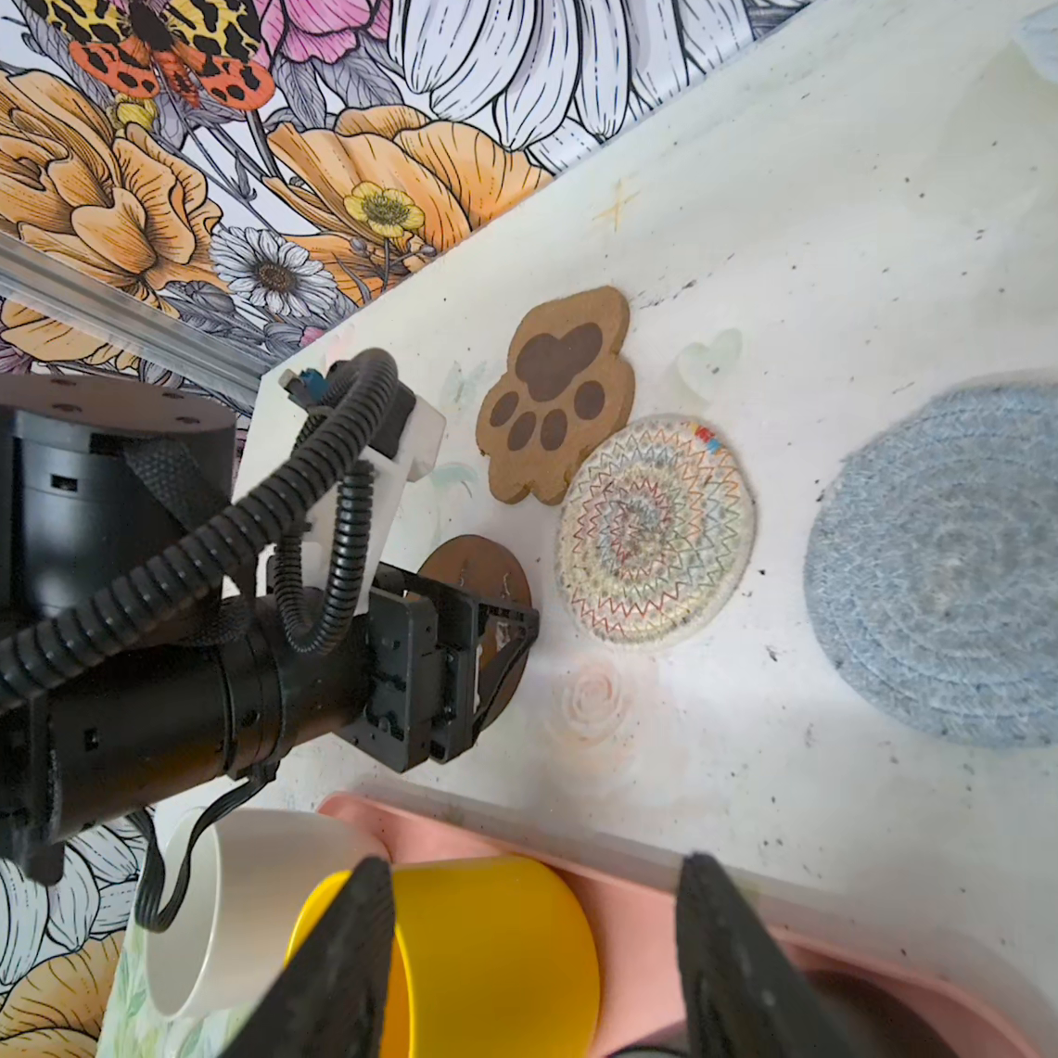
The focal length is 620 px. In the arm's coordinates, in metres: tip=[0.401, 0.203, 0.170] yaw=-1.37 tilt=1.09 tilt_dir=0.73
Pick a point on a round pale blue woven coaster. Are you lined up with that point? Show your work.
Round pale blue woven coaster: at (1011, 561)
Going straight down, the gripper lands at: (869, 852)
Error right in the picture ≈ 0.058 m
Error up in the picture ≈ 0.076 m
Picture right, in the arm's axes = (cos(yaw), sin(yaw)) = (cos(-1.37), sin(-1.37)) = (0.199, -0.980)
Picture up, in the arm's axes = (-sin(yaw), cos(yaw)) = (0.980, 0.199)
Move = error right × picture right + error up × picture up = 0.058 × (0.199, -0.980) + 0.076 × (0.980, 0.199) = (0.086, -0.042) m
Target = tip + move = (0.401, 0.203) + (0.086, -0.042) = (0.487, 0.161) m
Length of the move = √(0.086² + (-0.042)²) = 0.096 m
Lined up (within 0.02 m)? 0.096 ≥ 0.02, so no
